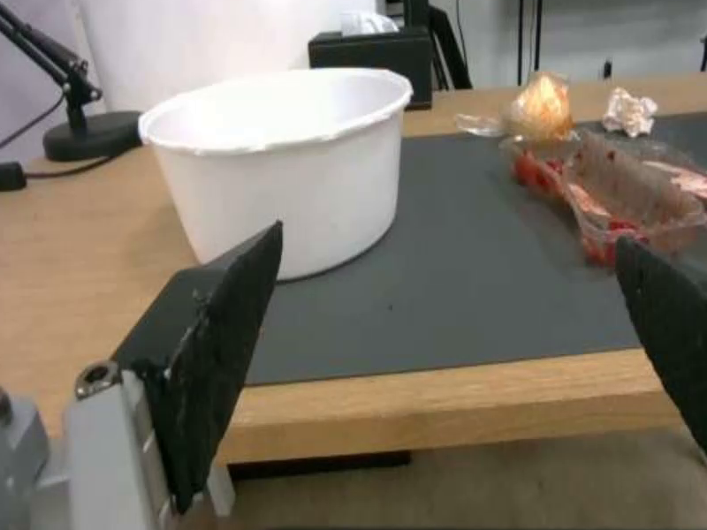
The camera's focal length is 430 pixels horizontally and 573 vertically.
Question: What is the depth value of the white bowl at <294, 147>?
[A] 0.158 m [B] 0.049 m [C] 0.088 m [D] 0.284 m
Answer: D

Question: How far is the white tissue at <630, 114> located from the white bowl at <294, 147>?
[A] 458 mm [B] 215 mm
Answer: A

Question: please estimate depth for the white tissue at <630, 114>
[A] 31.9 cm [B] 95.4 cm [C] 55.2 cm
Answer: C

